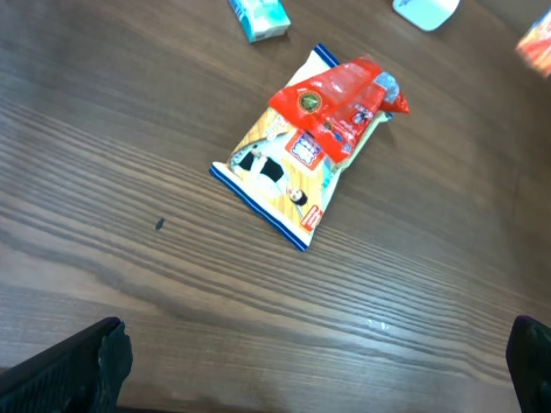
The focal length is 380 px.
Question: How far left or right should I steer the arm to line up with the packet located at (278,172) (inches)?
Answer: Left by 1.8 in.

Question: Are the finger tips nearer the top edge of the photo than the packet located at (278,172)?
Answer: No.

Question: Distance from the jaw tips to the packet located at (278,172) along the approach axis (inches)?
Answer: ~12.3 in.

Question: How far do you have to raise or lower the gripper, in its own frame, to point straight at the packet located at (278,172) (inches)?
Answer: Down by 3.1 in.

